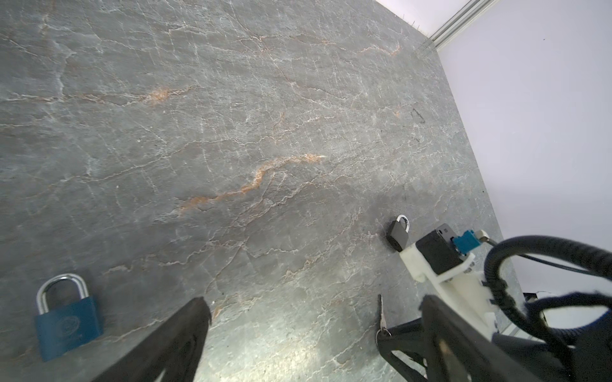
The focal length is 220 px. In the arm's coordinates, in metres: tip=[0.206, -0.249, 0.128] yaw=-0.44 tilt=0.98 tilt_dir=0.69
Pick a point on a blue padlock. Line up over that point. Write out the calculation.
Blue padlock: at (68, 326)
Going straight down, the gripper lands at: (235, 298)
Error right in the picture ≈ -0.098 m
Error up in the picture ≈ -0.010 m
Picture right, in the arm's axes = (cos(yaw), sin(yaw)) = (cos(-0.44), sin(-0.44)) = (0.905, -0.426)
Picture up, in the arm's axes = (-sin(yaw), cos(yaw)) = (0.426, 0.905)
Move = error right × picture right + error up × picture up = -0.098 × (0.905, -0.426) + (-0.010) × (0.426, 0.905) = (-0.093, 0.033) m
Goal = tip + move = (0.206, -0.249) + (-0.093, 0.033) = (0.113, -0.216) m
Length of the move = √((-0.093)² + 0.033²) = 0.099 m
Lined up already (within 0.02 m)? 0.099 ≥ 0.02, so no
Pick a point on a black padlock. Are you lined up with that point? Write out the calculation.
Black padlock: at (399, 233)
Going straight down, the gripper lands at: (235, 298)
Error right in the picture ≈ 0.214 m
Error up in the picture ≈ 0.070 m
Picture right, in the arm's axes = (cos(yaw), sin(yaw)) = (cos(-0.44), sin(-0.44)) = (0.905, -0.426)
Picture up, in the arm's axes = (-sin(yaw), cos(yaw)) = (0.426, 0.905)
Move = error right × picture right + error up × picture up = 0.214 × (0.905, -0.426) + 0.070 × (0.426, 0.905) = (0.223, -0.028) m
Goal = tip + move = (0.206, -0.249) + (0.223, -0.028) = (0.429, -0.277) m
Length of the move = √(0.223² + (-0.028)²) = 0.225 m
Lined up (within 0.02 m)? 0.225 ≥ 0.02, so no
